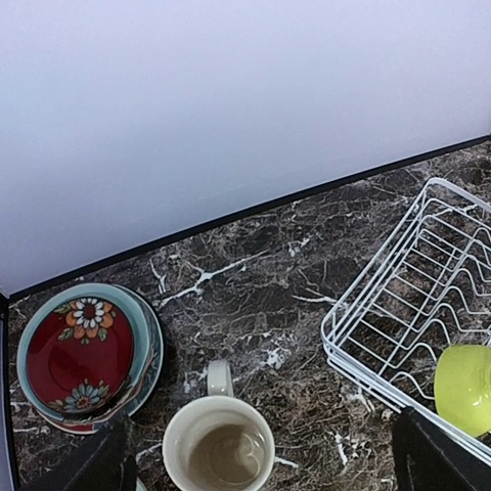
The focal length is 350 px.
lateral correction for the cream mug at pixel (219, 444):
left by 1.9 in
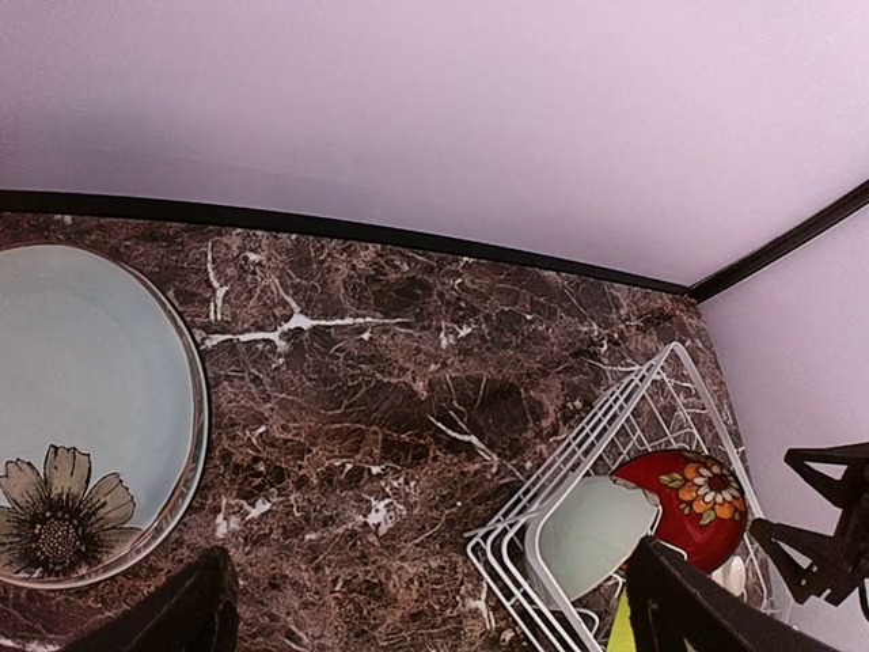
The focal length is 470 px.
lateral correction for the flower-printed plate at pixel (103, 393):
left by 7.2 in
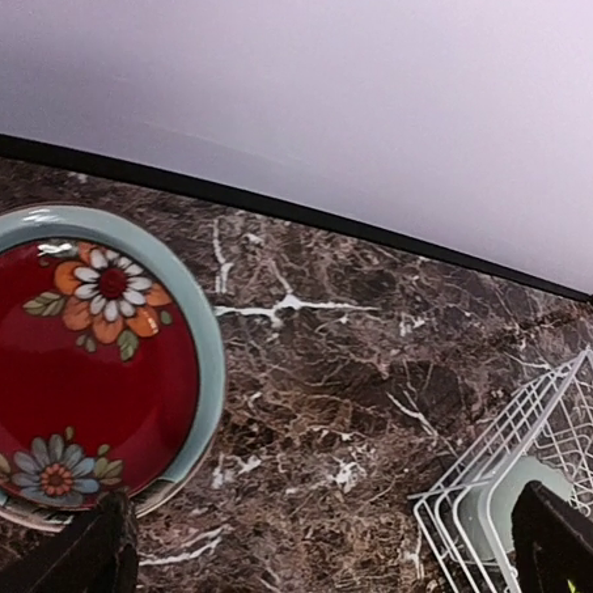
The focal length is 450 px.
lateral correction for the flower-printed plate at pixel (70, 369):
left by 5.7 in
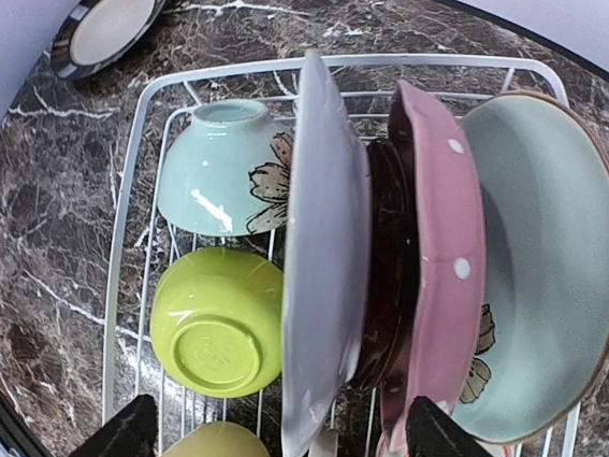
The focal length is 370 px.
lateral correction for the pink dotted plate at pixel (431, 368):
right by 1.9 in
